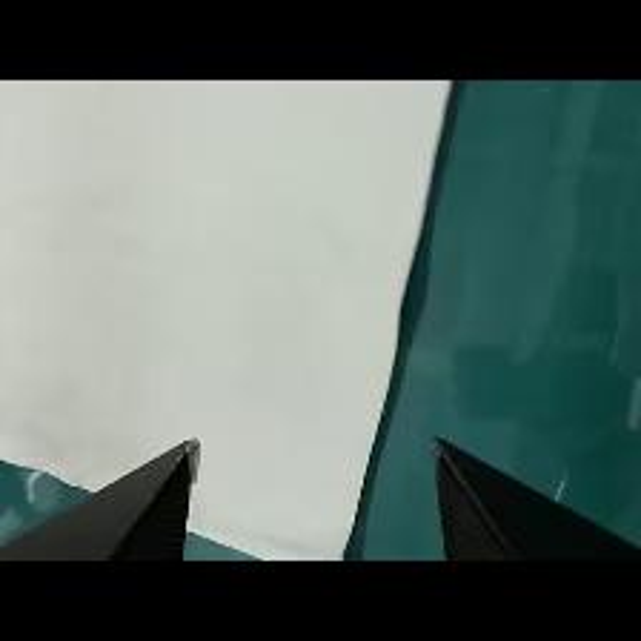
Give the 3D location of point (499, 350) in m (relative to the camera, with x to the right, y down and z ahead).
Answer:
(0.100, -0.003, 0.296)

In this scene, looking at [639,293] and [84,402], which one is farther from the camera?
[84,402]

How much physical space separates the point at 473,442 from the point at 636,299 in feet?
0.300

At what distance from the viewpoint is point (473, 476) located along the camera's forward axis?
14.2cm

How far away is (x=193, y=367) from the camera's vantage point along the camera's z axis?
355 mm

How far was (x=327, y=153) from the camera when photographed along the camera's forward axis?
311 millimetres

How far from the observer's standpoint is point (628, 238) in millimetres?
272

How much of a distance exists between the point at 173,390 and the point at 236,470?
5.6 cm

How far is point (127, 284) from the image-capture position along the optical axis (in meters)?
0.357

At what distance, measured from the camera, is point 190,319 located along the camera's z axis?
35.0 centimetres

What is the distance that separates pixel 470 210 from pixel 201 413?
172 mm

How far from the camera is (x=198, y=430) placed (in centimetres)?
35.8

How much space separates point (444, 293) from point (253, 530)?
0.159 meters

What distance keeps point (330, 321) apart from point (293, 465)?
0.252 ft

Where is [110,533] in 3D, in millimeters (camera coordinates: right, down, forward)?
(-30, 32, 117)

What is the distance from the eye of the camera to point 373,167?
0.304 metres

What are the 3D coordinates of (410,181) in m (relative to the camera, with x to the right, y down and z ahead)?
(0.060, -0.080, 0.300)

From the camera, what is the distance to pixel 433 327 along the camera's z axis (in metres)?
0.306

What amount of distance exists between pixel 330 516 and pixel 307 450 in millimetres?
35
